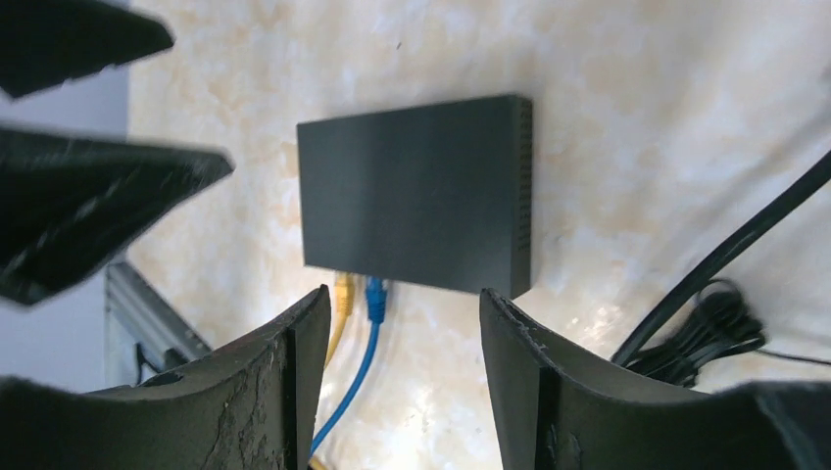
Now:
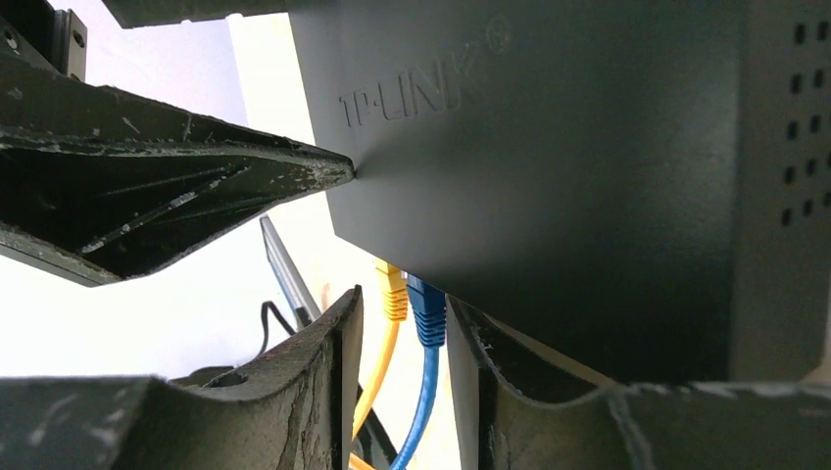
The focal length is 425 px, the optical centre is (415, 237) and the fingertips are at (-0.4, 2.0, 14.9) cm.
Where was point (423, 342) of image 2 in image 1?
[373, 321]
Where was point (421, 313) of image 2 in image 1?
[376, 303]
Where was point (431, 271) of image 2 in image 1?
[397, 273]
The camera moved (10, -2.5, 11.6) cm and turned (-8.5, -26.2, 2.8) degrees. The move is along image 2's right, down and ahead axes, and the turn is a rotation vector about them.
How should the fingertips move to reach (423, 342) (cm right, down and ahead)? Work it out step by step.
Same point in image 1: (373, 321)
Lens distortion: small
Corrected for the turn = (373, 321) rotated by (8.5, 26.2, -2.8) degrees = (576, 256)
Disparity in x = 576 - 423 = 153 px
Pixels from centre = 576 - 415 = 161 px
Depth = (focal length * move right - pixels from centre * move ahead) / disparity = (425 * 10 - 161 * 11.6) / 153 = (4250 - 1867.6) / 153 = 2382.4 / 153 = 15.6 cm
Right of the camera = (x - centre x) * depth / focal length = (423 - 415) * 15.6 / 425 = 0.3 cm
Down from the camera = (y - centre y) * depth / focal length = (342 - 237) * 15.6 / 425 = 3.9 cm
From the fingertips = (right, down, depth) - fingertips = (0.3, 3.9, 15.6) - (-0.4, 2.0, 14.9) = (0.7, 1.9, 0.7) cm
Between the fingers? maybe
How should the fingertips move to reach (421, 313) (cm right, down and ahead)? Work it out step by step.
Same point in image 1: (376, 303)
Lens distortion: small
Corrected for the turn = (376, 303) rotated by (8.5, 26.2, -2.8) degrees = (579, 237)
Disparity in x = 579 - 421 = 158 px
Pixels from centre = 579 - 415 = 164 px
Depth = (focal length * move right - pixels from centre * move ahead) / disparity = (425 * 10 - 164 * 11.6) / 158 = (4250 - 1902.4) / 158 = 2347.6 / 158 = 14.9 cm
Right of the camera = (x - centre x) * depth / focal length = (421 - 415) * 14.9 / 425 = 0.2 cm
Down from the camera = (y - centre y) * depth / focal length = (313 - 237) * 14.9 / 425 = 2.7 cm
From the fingertips = (right, down, depth) - fingertips = (0.2, 2.7, 14.9) - (-0.4, 2.0, 14.9) = (0.6, 0.7, 0.0) cm
Between the fingers? yes
